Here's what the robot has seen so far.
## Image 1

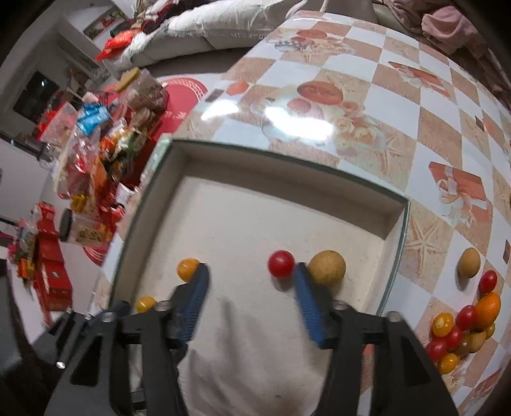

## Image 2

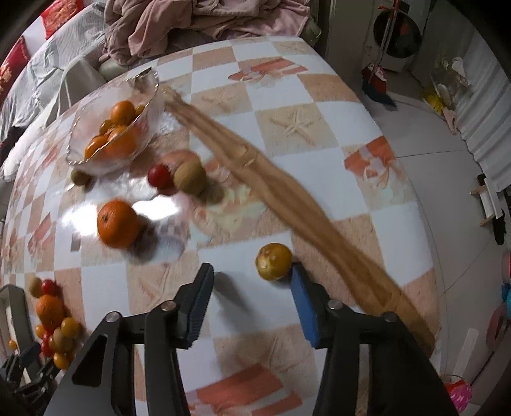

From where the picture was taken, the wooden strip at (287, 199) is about 13.1 centimetres away.
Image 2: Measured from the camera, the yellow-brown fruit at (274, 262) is 11.1 centimetres away.
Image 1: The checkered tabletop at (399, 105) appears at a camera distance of 14.3 centimetres.
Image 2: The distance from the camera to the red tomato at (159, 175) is 14.3 centimetres.
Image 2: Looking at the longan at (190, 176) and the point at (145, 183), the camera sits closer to the longan at (190, 176).
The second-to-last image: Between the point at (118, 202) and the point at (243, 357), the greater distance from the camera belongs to the point at (118, 202).
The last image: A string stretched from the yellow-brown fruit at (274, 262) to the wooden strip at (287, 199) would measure 4.5 centimetres.
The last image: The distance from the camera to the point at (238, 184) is 15.0 centimetres.
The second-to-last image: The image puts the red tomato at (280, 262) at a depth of 12.7 centimetres.
